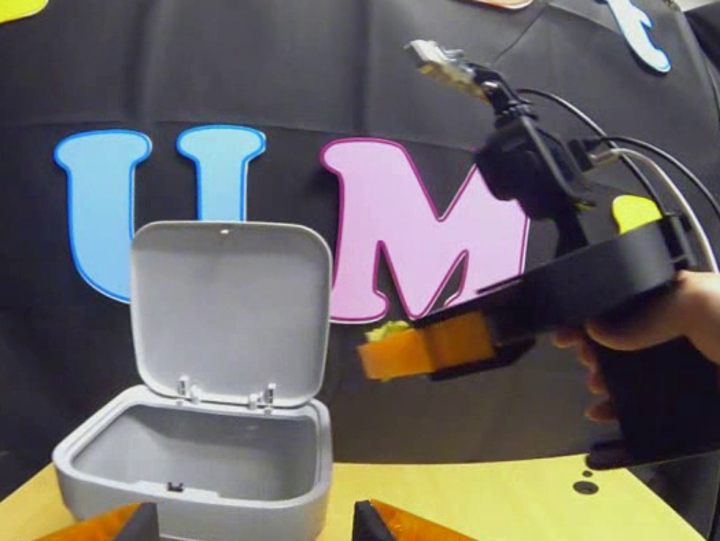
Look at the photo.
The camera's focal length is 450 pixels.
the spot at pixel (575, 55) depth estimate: 633 mm
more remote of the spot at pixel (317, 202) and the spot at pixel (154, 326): The spot at pixel (317, 202)
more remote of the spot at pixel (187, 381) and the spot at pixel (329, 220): The spot at pixel (329, 220)
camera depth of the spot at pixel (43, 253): 590 mm
